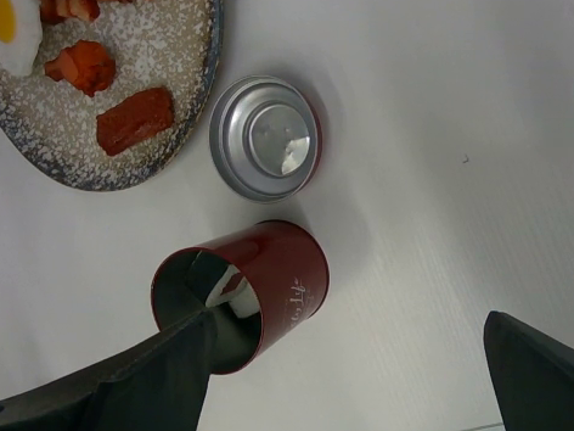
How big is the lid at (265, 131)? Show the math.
True size ≈ 8.7 cm
Edge pixels: (265, 77), (265, 201)
Apparent size = 201 − 77 = 124 px
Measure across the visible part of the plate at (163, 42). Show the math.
True size ≈ 13.5 cm
Edge pixels: (94, 22), (133, 185)
Apparent size = √((133 − 94)² + (185 − 22)²) = 168 px
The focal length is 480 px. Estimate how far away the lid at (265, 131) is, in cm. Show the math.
Distance = focal length × true size / apparent size = 480 × 8.7 / 124 = 33.7 cm
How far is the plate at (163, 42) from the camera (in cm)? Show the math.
Distance = focal length × true size / apparent size = 480 × 13.5 / 168 = 38.6 cm
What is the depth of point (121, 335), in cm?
46.6
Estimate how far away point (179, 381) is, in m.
0.119
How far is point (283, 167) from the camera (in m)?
0.362
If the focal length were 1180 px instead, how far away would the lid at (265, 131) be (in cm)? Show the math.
Distance = focal length × true size / apparent size = 1180 × 8.7 / 124 = 82.8 cm
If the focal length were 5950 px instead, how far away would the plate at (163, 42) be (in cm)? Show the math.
Distance = focal length × true size / apparent size = 5950 × 13.5 / 168 = 478.1 cm
